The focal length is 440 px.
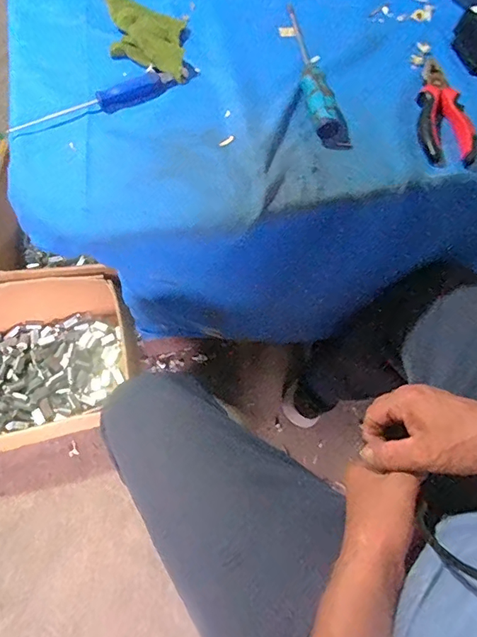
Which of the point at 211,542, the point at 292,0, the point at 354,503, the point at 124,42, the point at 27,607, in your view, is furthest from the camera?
the point at 27,607

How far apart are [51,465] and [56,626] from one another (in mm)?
265

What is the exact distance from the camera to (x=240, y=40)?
0.53 m

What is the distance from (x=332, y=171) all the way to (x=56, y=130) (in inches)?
11.72

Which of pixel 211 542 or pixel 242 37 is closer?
pixel 211 542

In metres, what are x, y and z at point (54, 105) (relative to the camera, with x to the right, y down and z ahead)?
(-0.209, -0.241, 0.468)

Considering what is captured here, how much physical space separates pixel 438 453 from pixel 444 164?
289 mm

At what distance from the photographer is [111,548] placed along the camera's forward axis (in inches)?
33.93

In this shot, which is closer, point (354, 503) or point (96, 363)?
point (354, 503)

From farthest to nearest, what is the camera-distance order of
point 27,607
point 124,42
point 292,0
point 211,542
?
point 27,607, point 292,0, point 124,42, point 211,542

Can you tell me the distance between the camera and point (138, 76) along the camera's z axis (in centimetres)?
48.5

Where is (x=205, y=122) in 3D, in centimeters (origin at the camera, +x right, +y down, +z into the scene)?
(-3.7, -22.0, 47.7)

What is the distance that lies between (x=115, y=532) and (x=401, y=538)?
2.176 feet

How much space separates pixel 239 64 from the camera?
0.52 metres

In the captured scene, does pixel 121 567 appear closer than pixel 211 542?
No

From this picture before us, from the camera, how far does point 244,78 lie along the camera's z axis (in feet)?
1.67

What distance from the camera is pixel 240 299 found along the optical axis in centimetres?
71.5

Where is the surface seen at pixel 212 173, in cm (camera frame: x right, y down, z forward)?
(-2.8, -15.3, 45.2)

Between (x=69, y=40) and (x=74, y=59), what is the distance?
1.49 inches

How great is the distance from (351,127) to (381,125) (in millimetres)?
35

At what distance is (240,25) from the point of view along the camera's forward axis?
1.790 ft

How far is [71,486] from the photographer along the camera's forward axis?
2.977 feet

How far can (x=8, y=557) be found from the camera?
85.7 cm
